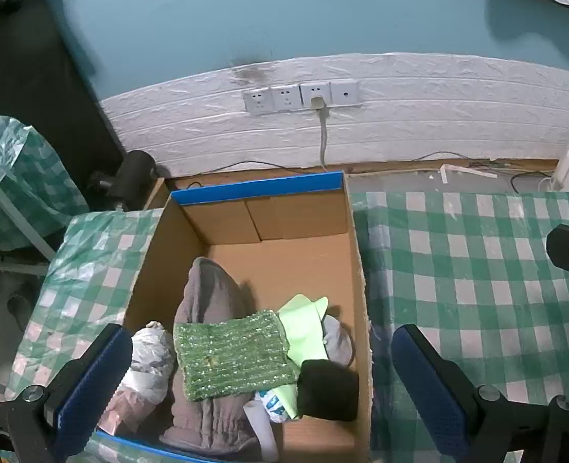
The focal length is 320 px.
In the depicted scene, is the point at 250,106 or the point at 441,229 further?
the point at 250,106

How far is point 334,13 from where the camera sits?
65.8 centimetres

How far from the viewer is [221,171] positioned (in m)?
1.108

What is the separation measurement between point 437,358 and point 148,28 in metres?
0.960

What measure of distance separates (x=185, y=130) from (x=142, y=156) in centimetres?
17.2

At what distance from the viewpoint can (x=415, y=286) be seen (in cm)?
35.7

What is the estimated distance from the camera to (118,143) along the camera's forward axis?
3.298ft

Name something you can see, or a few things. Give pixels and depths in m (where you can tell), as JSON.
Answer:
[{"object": "blue-edged cardboard box", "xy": [357, 278]}, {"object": "sparkly green knitted cloth", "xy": [233, 360], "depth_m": 0.268}]

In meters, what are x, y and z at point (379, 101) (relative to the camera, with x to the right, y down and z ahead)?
(0.284, -0.380, 0.847)

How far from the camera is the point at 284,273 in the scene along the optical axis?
1.352ft

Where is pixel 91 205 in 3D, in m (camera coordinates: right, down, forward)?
(-0.625, -0.086, 0.886)

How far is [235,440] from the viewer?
0.779 ft

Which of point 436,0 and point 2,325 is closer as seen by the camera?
point 436,0

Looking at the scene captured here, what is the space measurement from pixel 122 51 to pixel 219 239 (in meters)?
0.730

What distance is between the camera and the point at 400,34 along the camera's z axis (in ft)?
2.228

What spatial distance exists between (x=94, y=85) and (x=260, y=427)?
1066mm

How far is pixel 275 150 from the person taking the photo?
1.024 m

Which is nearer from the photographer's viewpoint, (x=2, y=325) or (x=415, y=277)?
(x=415, y=277)
